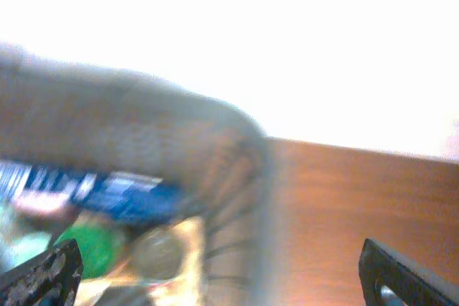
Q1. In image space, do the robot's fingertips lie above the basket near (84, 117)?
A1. No.

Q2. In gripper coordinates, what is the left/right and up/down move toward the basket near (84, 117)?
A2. The in-plane displacement from the gripper axis to the basket near (84, 117) amounts to 16.6 cm left and 2.7 cm down.

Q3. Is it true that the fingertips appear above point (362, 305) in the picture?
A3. Yes.

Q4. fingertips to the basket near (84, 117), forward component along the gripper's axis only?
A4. Along the gripper's pointing direction, the basket near (84, 117) lies ahead of the fingertips by 24.1 cm.

